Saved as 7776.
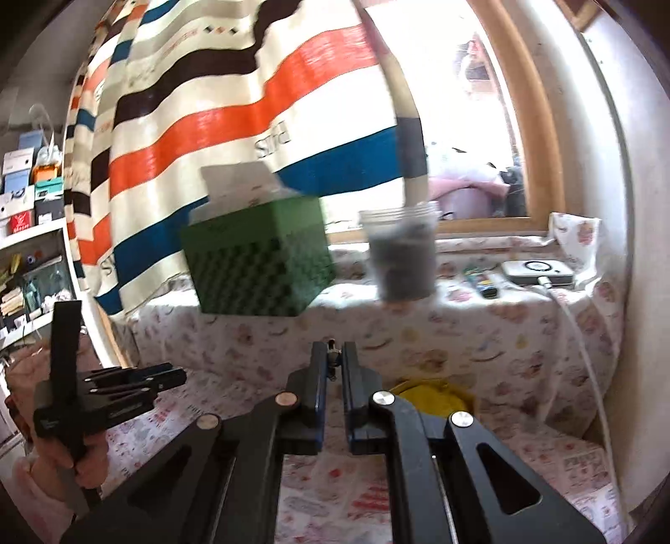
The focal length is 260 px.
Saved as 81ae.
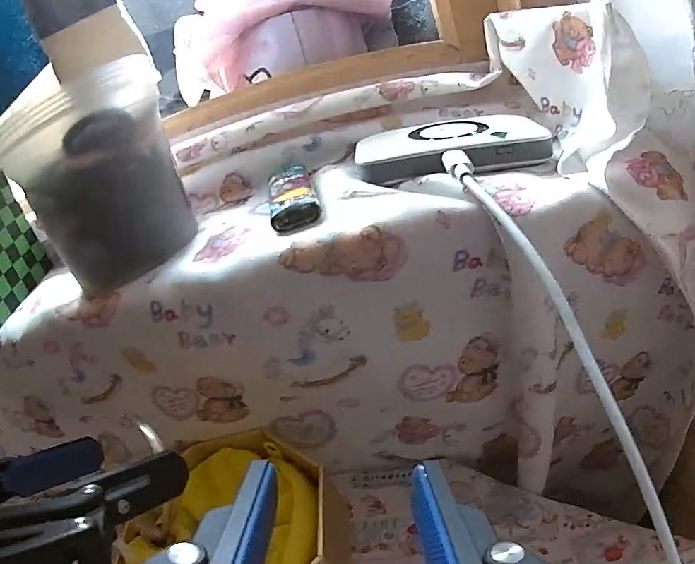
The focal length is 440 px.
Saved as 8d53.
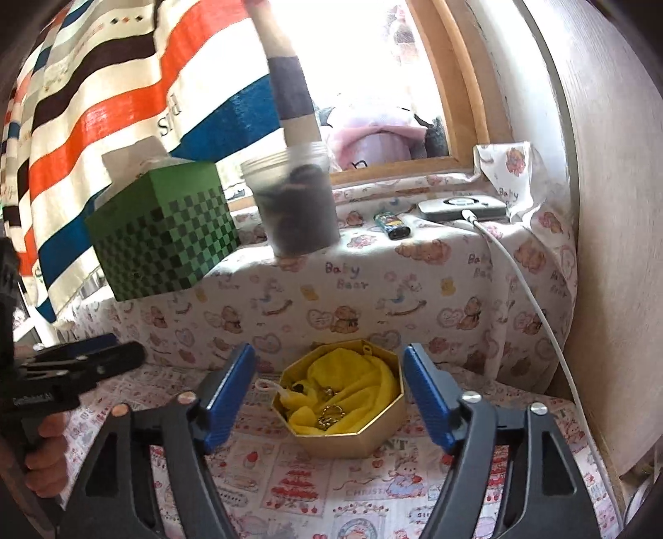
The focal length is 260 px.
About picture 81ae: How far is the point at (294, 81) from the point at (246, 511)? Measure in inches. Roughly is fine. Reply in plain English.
Approximately 11 inches.
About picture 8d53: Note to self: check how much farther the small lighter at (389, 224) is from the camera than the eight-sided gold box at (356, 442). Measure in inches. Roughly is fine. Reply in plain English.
by 3 inches
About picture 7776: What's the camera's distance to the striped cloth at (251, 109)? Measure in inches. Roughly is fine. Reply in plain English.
14 inches, roughly.
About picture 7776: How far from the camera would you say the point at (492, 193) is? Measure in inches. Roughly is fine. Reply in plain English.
Roughly 15 inches.
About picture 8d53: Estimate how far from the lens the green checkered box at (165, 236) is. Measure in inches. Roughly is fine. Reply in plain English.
Estimated at 8 inches.
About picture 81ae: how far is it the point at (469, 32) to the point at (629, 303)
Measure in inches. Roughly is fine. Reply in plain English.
Roughly 8 inches in a straight line.
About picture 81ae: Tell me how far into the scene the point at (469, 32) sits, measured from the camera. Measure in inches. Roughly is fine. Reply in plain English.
Roughly 10 inches.
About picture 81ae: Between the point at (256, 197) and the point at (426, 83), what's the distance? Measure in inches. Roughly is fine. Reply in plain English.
Somewhere around 5 inches.
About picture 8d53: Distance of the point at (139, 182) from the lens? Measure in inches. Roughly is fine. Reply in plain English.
Roughly 7 inches from the viewpoint.
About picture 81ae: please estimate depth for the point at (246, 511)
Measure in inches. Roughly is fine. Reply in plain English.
Somewhere near 3 inches.
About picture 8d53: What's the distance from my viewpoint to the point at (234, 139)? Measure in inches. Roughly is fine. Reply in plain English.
Roughly 10 inches from the viewpoint.
